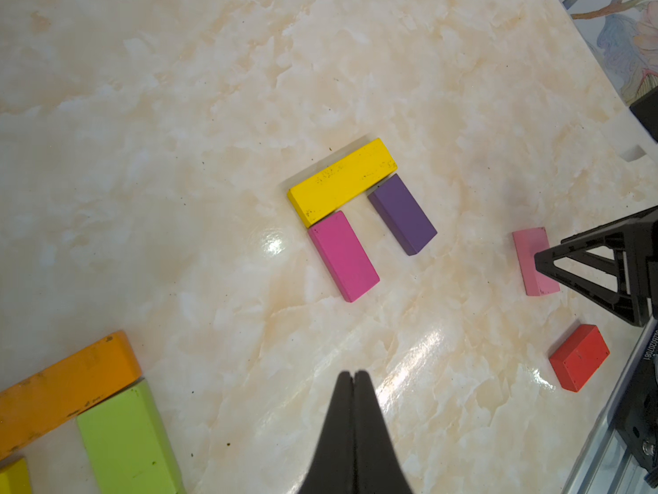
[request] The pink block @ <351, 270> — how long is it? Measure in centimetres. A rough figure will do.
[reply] 6 centimeters
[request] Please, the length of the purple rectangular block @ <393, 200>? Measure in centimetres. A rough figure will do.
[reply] 6 centimeters
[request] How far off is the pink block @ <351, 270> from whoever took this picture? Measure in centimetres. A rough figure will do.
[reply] 22 centimeters
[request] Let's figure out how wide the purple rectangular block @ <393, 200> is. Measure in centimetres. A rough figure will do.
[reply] 3 centimeters
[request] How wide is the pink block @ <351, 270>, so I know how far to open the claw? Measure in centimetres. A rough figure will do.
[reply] 3 centimeters
